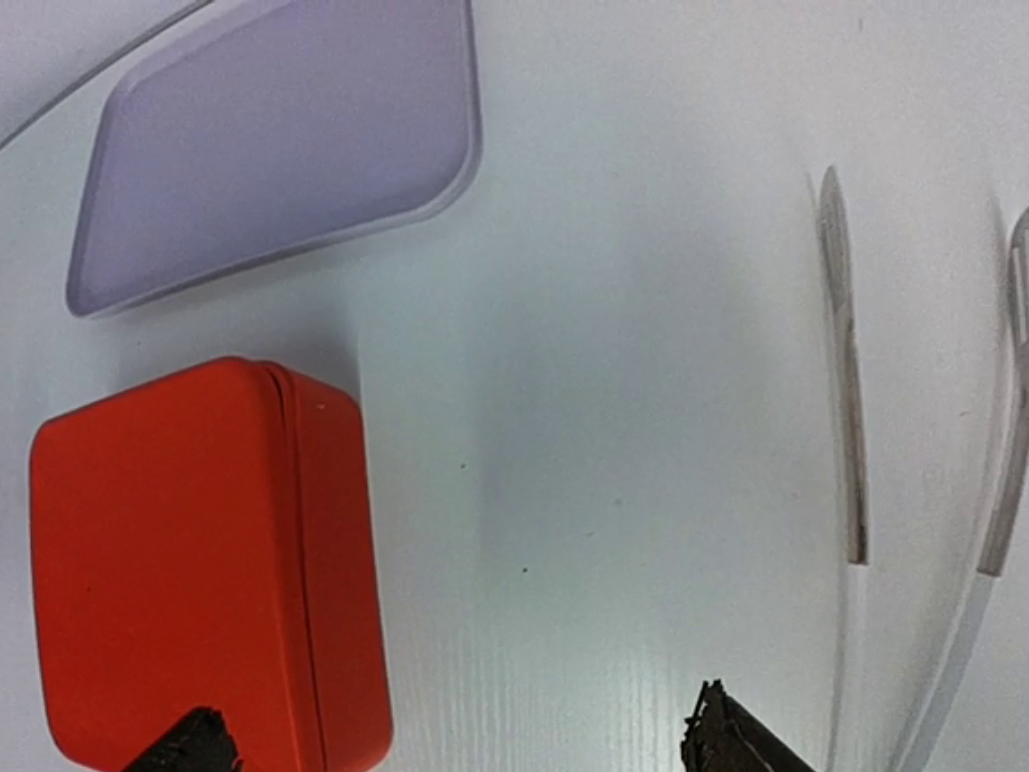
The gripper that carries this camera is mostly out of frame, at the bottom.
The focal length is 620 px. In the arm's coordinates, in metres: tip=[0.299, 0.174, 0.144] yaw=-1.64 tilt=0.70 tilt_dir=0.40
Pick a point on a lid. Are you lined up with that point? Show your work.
Lid: pixel (298, 126)
Going straight down, the gripper lands at: (594, 615)
Gap right in the picture ~ -0.150 m
Gap up in the picture ~ 0.261 m
Picture right, in the arm's axes = (cos(yaw), sin(yaw)) = (cos(-1.64), sin(-1.64)) = (-0.069, -0.998)
Picture up, in the arm's axes = (-sin(yaw), cos(yaw)) = (0.998, -0.069)
Move = gap right * picture right + gap up * picture up = -0.150 * (-0.069, -0.998) + 0.261 * (0.998, -0.069) = (0.271, 0.132) m
Goal = tip + move = (0.299, 0.174) + (0.271, 0.132) = (0.570, 0.306) m
Distance to move = sqrt(0.271**2 + 0.132**2) = 0.301 m
Lined up (within 0.02 m)? 0.301 >= 0.02, so no
